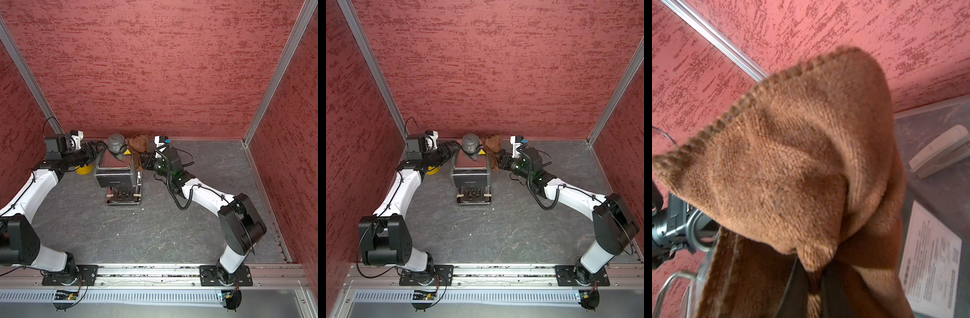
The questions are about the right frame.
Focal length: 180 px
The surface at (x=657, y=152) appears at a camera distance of 501mm.
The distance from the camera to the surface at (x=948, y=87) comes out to 382mm.
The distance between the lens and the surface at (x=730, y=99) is 603mm.
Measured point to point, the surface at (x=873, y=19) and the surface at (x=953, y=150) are 263mm apart.
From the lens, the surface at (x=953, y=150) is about 300mm away.
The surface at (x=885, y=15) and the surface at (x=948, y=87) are 200mm apart.
